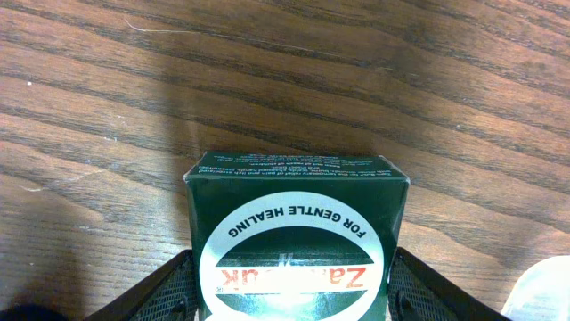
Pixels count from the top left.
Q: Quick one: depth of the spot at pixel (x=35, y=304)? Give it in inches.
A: ~4.6 in.
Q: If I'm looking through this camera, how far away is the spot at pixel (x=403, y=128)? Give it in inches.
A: ~4.1 in.
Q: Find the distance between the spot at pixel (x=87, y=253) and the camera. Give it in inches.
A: ~4.4 in.
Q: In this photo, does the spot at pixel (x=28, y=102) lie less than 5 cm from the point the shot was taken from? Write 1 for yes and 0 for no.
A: 0
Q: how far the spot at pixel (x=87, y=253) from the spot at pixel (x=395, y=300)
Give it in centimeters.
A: ~11.4 cm.
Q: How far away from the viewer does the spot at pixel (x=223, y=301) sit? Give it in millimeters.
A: ~86 mm.
